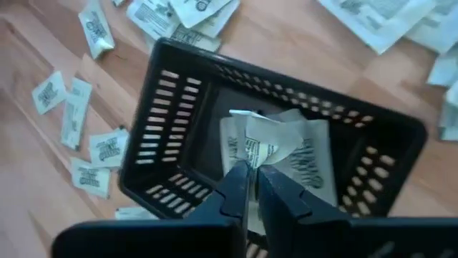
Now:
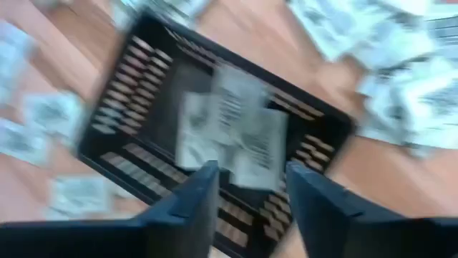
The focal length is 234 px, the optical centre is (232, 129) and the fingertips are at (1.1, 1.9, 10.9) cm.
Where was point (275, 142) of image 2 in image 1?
[322, 158]
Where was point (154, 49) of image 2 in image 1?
[182, 77]
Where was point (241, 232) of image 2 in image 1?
out of view
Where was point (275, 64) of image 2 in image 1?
[313, 69]
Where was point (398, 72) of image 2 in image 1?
out of view
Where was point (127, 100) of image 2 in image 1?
[162, 130]
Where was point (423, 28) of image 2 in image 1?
out of view
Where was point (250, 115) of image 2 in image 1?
[289, 130]
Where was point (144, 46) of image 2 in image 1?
[172, 76]
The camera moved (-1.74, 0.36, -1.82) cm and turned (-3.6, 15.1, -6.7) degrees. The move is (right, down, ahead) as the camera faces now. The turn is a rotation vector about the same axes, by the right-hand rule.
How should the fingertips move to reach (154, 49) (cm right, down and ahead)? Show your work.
In image 1: (182, 77)
Lens distortion: small
With the camera's turn undone = (182, 77) rotated by (3.6, -15.1, 6.7) degrees = (119, 45)
Parallax in x = 119 - 154 = -35 px
Pixels from centre = 119 - 232 = -113 px
Depth = (focal length · move right - pixels from centre · move ahead) / parallax = (234 · (-1.74) - (-113) · (-1.82)) / (-35) = (-407.16 - 205.66) / (-35) = -612.82 / (-35) = 17.5 cm
Right of the camera = (x - centre x) · depth / focal length = (154 - 232) · 17.5 / 234 = -5.8 cm
Down from the camera = (y - centre y) · depth / focal length = (49 - 129) · 17.5 / 234 = -6.0 cm
From the fingertips = (right, down, depth) - fingertips = (-5.8, -6.0, 17.5) - (1.1, 1.9, 10.9) = (-6.9, -7.9, 6.6) cm
Between the fingers? no
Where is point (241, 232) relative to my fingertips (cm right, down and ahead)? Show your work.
In image 1: out of view, so can't triangulate
Depth by eye ≈ 16.1 cm
Right of the camera = (x - centre x) · depth / focal length = (241 - 232) · 16.1 / 234 = 0.6 cm
Down from the camera = (y - centre y) · depth / focal length = (232 - 129) · 16.1 / 234 = 7.1 cm
From the fingertips = (right, down, depth) - fingertips = (0.6, 7.1, 16.1) - (1.1, 1.9, 10.9) = (-0.5, 5.2, 5.2) cm
Between the fingers? no
